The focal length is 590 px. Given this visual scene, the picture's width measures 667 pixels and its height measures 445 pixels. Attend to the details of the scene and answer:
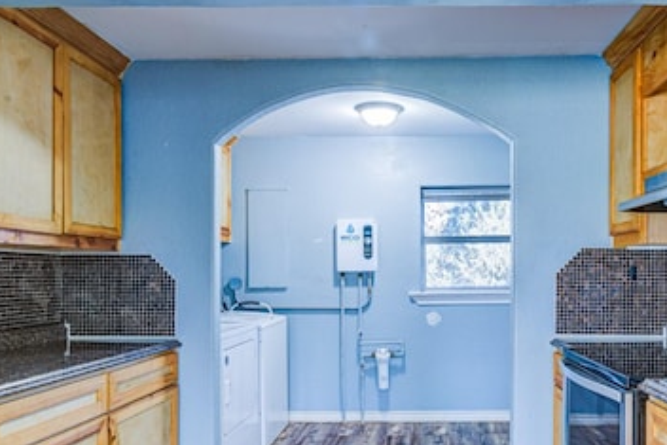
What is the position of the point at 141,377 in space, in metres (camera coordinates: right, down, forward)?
(-0.84, 0.69, 2.74)

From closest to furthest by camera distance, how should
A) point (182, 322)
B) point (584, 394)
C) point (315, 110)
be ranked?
point (584, 394), point (182, 322), point (315, 110)

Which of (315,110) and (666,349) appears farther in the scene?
(315,110)

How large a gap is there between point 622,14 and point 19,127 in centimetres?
240

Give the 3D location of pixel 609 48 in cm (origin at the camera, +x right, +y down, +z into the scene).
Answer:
(130, -82, 267)

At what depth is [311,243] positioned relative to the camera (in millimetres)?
4699

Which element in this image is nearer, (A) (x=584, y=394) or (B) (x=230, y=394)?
(A) (x=584, y=394)

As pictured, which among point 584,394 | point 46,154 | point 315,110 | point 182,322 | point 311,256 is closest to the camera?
point 584,394

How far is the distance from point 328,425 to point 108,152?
2584 mm

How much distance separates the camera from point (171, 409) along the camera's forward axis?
3.00m

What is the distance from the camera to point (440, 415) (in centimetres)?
447

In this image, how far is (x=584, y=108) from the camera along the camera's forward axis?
9.30ft

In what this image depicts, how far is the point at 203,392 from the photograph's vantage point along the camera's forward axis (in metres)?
3.03

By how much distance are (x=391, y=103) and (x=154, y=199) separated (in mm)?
1476

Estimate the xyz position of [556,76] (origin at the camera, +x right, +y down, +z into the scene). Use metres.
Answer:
(1.11, -0.73, 2.85)

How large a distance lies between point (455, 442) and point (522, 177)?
80.6 inches

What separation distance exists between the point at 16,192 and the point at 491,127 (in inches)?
81.8

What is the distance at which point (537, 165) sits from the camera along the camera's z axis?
286 cm

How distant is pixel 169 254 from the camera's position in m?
3.11

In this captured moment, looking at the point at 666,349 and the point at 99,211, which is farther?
the point at 99,211

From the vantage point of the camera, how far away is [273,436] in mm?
4112

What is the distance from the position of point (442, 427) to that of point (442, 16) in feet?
10.1

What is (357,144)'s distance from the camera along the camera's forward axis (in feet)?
15.3
